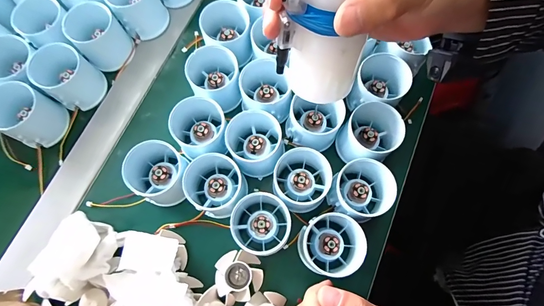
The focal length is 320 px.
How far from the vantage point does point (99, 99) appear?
0.358m

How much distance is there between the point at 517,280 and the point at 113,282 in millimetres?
450

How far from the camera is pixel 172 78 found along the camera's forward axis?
365 mm

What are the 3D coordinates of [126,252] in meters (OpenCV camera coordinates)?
(-0.133, 0.091, 0.290)

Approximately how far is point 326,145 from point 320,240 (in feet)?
0.324

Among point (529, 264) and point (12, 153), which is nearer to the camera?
point (12, 153)

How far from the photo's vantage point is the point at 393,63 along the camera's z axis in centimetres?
31.8

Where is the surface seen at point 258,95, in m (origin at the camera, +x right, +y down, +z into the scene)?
(-0.013, -0.060, 0.327)

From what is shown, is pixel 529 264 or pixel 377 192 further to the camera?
pixel 529 264

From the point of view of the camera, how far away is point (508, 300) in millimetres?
383

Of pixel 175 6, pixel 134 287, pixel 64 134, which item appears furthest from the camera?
pixel 175 6

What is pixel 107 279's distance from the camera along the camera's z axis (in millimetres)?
275

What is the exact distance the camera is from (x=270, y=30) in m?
0.206

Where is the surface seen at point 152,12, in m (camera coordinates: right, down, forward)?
(-0.137, -0.162, 0.365)

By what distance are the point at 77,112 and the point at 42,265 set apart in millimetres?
170

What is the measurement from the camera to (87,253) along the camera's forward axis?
0.886 feet

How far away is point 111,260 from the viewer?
29.1 cm

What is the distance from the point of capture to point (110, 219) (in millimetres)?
313

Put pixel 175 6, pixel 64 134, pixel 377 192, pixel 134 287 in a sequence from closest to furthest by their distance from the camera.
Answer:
pixel 134 287, pixel 377 192, pixel 64 134, pixel 175 6

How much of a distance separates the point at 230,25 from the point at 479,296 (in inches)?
18.09

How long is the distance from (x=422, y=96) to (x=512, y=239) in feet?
0.787

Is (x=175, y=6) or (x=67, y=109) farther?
(x=175, y=6)
